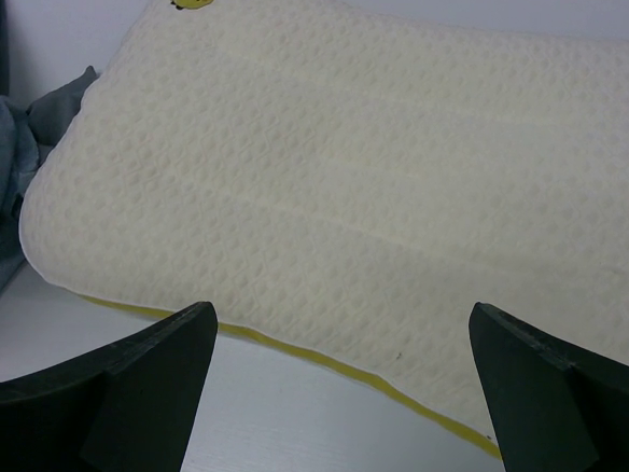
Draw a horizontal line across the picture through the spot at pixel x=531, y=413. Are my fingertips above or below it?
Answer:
Above
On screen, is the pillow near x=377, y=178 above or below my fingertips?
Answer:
Above
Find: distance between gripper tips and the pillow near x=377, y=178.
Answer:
Approximately 201 mm
